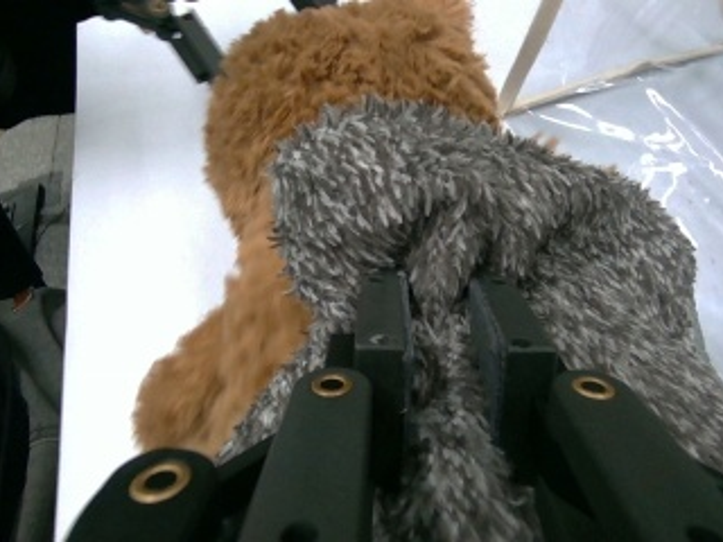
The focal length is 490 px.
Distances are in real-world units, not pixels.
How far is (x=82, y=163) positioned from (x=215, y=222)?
4.99 inches

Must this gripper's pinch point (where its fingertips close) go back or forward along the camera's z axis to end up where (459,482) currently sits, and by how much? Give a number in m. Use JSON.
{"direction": "back", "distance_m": 0.041}

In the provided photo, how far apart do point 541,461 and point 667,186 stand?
26.0 cm

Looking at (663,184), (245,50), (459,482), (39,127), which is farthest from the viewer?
(39,127)

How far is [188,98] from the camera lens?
384mm

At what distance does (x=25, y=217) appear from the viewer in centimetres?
131.1

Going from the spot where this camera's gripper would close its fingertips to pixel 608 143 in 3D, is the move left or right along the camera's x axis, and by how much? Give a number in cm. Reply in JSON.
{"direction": "right", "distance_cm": 14.0}

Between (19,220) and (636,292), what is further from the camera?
(19,220)

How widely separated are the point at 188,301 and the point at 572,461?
244 millimetres

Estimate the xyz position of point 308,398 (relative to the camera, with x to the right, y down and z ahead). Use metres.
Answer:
(-0.007, 0.017, 0.067)

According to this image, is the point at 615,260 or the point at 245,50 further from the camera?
the point at 245,50

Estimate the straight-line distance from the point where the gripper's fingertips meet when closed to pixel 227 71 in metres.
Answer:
0.147

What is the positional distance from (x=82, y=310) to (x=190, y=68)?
0.492 feet

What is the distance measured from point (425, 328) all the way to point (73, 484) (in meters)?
0.206

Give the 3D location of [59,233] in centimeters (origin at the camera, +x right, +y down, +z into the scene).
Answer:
(-77.7, -9.6, 129.7)

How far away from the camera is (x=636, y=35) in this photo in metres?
0.362

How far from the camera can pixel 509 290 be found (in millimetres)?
91

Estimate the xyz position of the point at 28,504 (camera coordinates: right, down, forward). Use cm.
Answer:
(-19.8, 14.0, 30.0)

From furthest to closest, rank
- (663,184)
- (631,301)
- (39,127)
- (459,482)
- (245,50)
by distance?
(39,127)
(663,184)
(245,50)
(631,301)
(459,482)

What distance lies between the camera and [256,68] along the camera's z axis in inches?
7.81

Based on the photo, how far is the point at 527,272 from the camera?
0.108 metres

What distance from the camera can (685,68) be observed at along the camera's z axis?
12.97 inches

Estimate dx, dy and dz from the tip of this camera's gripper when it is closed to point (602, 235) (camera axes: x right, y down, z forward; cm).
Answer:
(4.4, -1.5, 0.4)

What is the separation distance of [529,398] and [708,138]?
0.301m

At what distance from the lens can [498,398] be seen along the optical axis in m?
0.075

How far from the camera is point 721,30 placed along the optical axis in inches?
13.86

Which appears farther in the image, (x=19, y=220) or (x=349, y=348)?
(x=19, y=220)
